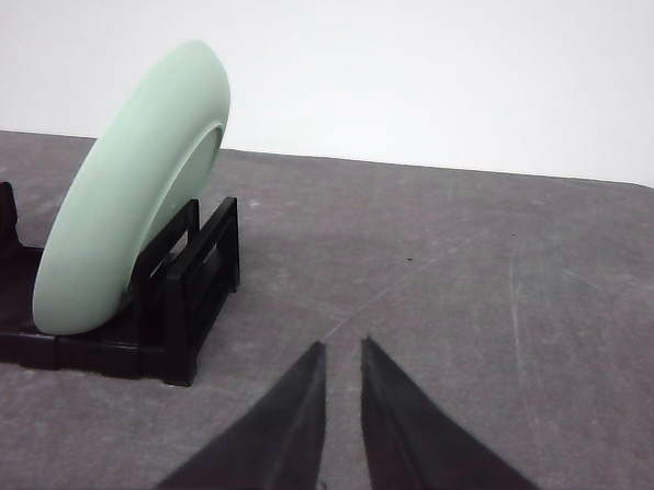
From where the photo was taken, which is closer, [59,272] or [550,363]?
[59,272]

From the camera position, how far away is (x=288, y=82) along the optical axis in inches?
27.14

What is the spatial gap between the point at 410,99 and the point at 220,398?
0.517 meters

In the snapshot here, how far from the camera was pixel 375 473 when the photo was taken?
0.335ft

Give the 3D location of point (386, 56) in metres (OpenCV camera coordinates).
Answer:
(0.080, -0.253, 0.662)

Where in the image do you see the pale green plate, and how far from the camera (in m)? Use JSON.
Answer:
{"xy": [132, 196], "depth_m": 0.238}

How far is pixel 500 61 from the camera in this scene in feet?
2.138

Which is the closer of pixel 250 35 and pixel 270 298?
pixel 270 298

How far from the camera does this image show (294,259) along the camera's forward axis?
45.4 cm

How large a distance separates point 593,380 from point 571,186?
41.6 cm

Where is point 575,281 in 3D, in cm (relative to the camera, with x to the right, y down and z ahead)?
(22.6, 3.3, 44.6)

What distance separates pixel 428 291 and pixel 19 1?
2.203ft

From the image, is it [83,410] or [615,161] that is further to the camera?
[615,161]

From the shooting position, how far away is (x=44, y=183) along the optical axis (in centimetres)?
57.0

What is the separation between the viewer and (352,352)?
342 millimetres

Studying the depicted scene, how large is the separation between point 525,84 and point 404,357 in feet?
1.593

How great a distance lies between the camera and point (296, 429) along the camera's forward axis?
8.3 cm

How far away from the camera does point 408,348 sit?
0.349 meters
